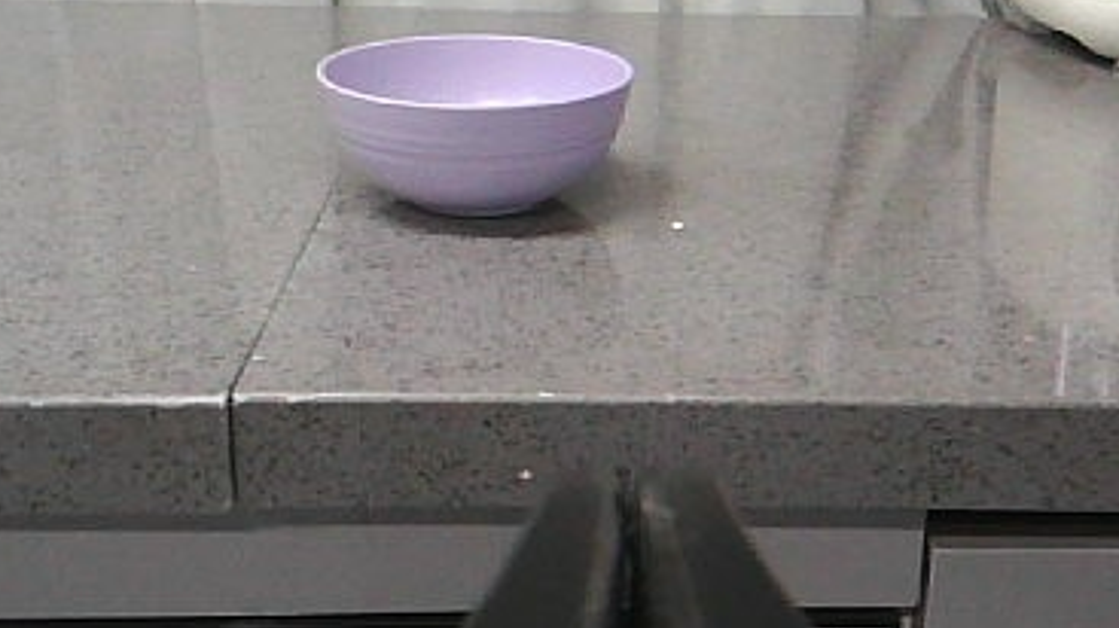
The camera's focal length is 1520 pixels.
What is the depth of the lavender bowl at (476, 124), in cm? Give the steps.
True span ≈ 11.5 cm
Endpoints: (333, 124), (617, 124)
Span in the image = 617 − 333 = 284 px
Depth = focal length × true span / span in the image = 1520 × 11.5 / 284 = 61.5 cm
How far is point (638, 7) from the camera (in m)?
1.102
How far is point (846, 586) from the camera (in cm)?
52.5
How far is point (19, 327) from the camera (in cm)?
52.1
